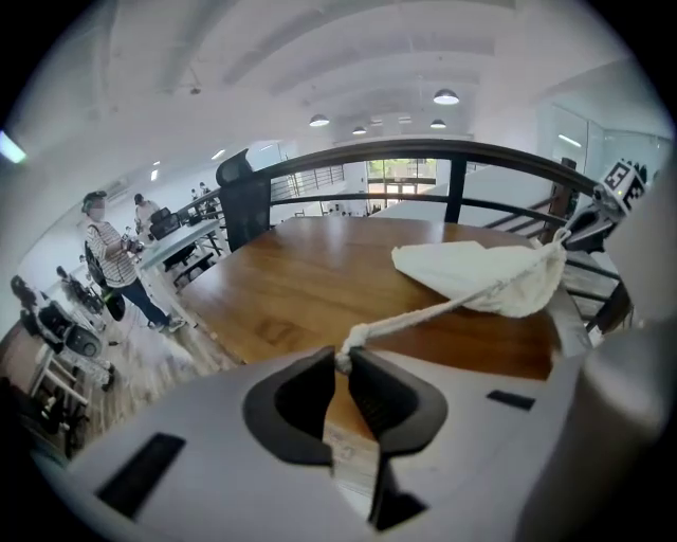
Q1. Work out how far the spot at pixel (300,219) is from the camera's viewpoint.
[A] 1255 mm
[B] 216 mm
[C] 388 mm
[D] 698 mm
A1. D

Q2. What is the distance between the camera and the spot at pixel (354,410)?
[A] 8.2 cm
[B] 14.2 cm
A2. B

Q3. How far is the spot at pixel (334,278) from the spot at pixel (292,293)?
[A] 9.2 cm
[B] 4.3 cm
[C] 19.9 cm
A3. A

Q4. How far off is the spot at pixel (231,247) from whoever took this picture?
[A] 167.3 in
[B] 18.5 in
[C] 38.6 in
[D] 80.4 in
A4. C

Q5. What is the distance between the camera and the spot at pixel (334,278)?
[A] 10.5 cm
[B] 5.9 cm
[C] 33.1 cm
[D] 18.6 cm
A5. C

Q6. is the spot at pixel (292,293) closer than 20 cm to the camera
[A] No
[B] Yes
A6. A

